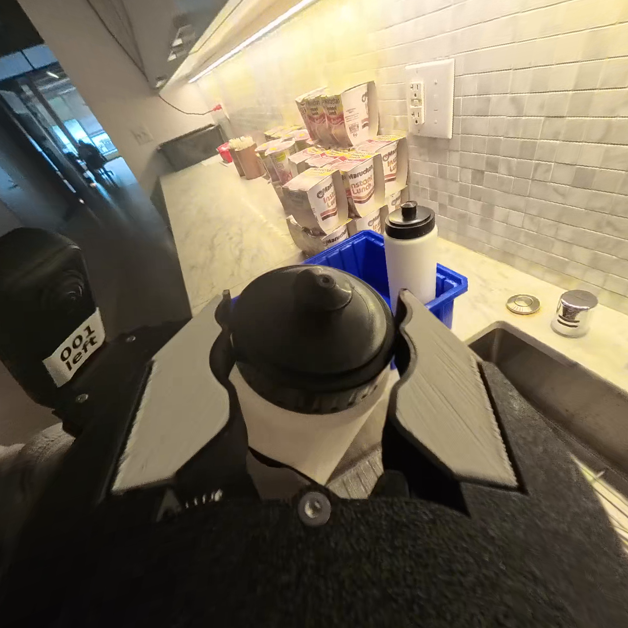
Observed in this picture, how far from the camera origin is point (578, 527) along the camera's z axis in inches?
2.04

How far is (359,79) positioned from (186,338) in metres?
0.822

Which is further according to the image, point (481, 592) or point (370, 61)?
point (370, 61)

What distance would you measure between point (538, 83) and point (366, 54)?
0.392 meters

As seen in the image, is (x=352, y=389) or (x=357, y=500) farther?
(x=352, y=389)

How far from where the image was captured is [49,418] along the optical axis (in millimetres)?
1920

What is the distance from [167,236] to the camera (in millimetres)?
3804

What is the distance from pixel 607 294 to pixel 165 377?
0.604 m

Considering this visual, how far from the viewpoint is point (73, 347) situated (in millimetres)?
158

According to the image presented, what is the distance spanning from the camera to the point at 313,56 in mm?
806

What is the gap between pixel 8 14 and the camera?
15.342ft

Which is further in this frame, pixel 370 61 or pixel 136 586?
pixel 370 61

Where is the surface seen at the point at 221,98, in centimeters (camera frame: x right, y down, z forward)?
(-59.8, -137.0, 191.4)

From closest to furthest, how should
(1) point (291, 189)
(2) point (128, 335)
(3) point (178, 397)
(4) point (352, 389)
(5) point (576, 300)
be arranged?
(3) point (178, 397), (4) point (352, 389), (2) point (128, 335), (5) point (576, 300), (1) point (291, 189)

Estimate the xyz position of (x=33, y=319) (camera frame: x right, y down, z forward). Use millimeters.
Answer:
(-119, 3, 125)

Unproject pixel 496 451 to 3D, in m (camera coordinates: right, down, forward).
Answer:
(0.040, 0.031, 0.064)

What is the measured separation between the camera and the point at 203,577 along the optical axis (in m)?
0.043

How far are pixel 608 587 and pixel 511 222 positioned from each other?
603mm

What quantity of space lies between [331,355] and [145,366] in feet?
0.193

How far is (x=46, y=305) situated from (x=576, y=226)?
0.601 metres

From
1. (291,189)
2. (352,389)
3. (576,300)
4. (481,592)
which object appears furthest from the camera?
(291,189)

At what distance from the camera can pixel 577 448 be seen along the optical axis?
459 mm

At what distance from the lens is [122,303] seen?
2.796m
